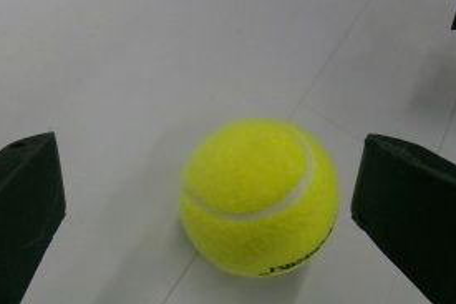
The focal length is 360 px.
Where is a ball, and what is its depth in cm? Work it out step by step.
Position in the image: (259, 198)
Endpoints: (179, 198), (337, 198)
Size in the image = 337 − 179 = 158 px
Physical size ≈ 6.0 cm
Distance = focal length × physical size / size in the image = 360 × 6.0 / 158 = 13.7 cm
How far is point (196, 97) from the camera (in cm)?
21.8
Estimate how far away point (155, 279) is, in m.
0.163
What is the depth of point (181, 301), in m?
0.161
